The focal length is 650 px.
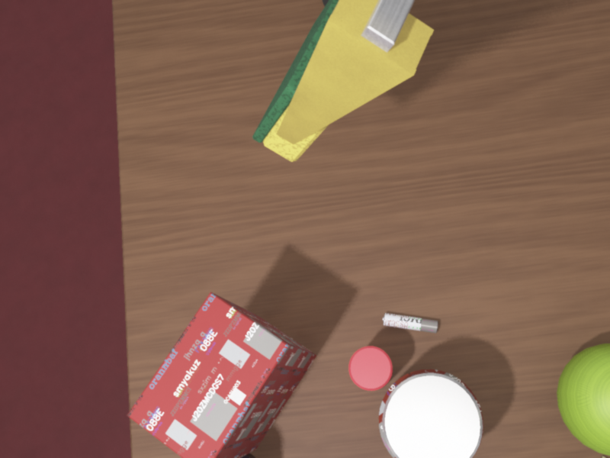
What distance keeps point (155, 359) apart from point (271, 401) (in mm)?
148

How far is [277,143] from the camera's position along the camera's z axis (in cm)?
34.6

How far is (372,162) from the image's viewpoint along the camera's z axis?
58.6 centimetres

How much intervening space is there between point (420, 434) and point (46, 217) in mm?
1225

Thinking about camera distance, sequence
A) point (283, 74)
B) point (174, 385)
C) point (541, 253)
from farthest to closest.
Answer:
1. point (283, 74)
2. point (541, 253)
3. point (174, 385)

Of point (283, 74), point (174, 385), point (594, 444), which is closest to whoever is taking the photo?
point (174, 385)

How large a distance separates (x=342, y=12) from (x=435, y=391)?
0.293 metres

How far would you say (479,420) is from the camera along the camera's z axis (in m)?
0.429

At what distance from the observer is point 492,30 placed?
60.0 centimetres

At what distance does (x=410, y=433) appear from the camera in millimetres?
433

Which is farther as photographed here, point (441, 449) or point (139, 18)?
point (139, 18)

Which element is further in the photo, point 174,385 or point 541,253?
point 541,253

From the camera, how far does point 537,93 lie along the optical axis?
581mm

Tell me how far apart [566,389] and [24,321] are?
4.029 feet

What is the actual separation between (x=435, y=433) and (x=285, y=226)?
0.752ft

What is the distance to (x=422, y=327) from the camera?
0.538 metres

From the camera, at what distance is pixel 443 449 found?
0.428 meters

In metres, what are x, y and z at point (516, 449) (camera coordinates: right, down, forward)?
(0.167, 0.174, 0.517)

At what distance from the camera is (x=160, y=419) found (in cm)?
40.4

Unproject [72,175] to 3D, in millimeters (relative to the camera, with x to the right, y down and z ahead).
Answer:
(-524, -121, 1473)

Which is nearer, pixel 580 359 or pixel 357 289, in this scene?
pixel 580 359

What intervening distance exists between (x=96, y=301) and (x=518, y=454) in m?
1.074

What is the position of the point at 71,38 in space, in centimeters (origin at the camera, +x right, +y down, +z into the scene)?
(-55.5, -45.2, 155.5)
